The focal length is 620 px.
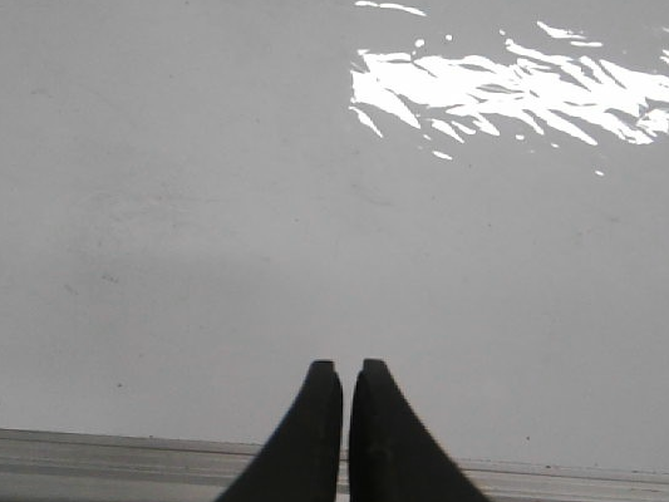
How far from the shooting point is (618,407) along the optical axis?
0.20 metres

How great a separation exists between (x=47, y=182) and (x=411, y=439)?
0.557ft

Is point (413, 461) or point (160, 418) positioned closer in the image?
point (413, 461)

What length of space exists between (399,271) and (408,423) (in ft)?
0.38

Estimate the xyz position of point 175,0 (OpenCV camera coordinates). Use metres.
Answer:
(-0.057, -0.089, 0.221)

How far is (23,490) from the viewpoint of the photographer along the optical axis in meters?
0.19

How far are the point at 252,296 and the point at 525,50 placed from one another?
13.0cm

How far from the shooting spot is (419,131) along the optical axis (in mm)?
214

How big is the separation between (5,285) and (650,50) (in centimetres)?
23.4

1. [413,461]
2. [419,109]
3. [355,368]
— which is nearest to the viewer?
[413,461]

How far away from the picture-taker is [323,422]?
3.50 inches

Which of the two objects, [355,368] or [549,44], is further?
[549,44]

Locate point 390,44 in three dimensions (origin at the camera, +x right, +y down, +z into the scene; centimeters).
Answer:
(2.0, -7.4, 21.9)

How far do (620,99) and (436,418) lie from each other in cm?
12.8

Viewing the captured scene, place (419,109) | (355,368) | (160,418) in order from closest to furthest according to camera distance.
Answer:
(355,368) → (160,418) → (419,109)

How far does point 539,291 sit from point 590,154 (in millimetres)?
52

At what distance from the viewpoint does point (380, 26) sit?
0.22 meters

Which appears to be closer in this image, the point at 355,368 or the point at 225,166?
the point at 355,368

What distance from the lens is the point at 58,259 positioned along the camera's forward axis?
204 millimetres

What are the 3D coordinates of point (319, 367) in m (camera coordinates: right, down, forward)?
(-0.003, 0.020, 0.109)

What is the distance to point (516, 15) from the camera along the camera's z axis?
22.1cm

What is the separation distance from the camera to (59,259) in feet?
0.67

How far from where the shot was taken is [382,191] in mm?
210
